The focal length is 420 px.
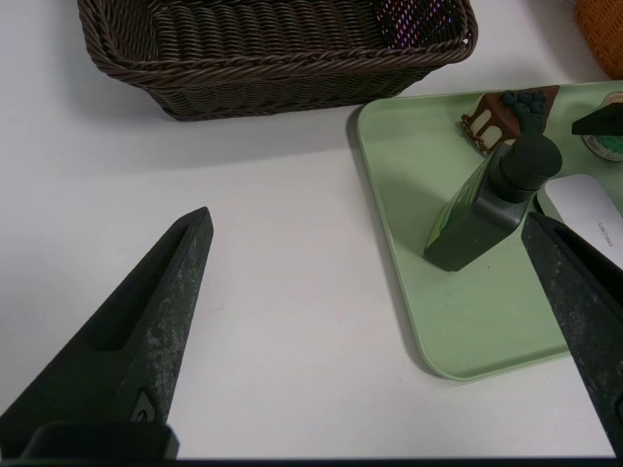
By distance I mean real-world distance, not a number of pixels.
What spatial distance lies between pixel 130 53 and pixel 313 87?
0.146 meters

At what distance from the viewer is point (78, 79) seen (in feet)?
1.299

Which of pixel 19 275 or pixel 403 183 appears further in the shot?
pixel 403 183

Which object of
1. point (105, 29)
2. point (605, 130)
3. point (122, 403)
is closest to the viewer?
point (122, 403)

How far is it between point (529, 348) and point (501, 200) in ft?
0.486

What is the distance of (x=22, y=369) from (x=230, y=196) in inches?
7.66

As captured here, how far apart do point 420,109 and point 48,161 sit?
34.3 centimetres

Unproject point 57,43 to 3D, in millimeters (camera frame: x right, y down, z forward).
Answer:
(-242, -182, 410)

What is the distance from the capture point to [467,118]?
16.00 inches

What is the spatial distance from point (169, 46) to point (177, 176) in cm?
13.5

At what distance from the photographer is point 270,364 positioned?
31.6 centimetres

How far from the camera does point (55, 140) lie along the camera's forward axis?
0.370m

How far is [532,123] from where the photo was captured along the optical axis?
367 millimetres

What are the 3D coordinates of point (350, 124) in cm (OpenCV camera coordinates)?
(3.9, -10.6, 40.9)

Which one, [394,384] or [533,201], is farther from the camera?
[533,201]

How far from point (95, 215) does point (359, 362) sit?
243 millimetres

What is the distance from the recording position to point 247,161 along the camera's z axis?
38.1 cm

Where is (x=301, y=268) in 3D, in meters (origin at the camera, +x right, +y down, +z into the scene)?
(-0.008, 0.029, 0.347)

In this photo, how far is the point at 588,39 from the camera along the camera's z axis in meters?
0.486

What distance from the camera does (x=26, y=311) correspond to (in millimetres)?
314

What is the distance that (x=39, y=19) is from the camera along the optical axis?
1.372ft

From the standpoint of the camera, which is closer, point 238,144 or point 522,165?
point 522,165

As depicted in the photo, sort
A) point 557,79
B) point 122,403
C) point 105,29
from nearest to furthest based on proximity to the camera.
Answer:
point 122,403, point 105,29, point 557,79
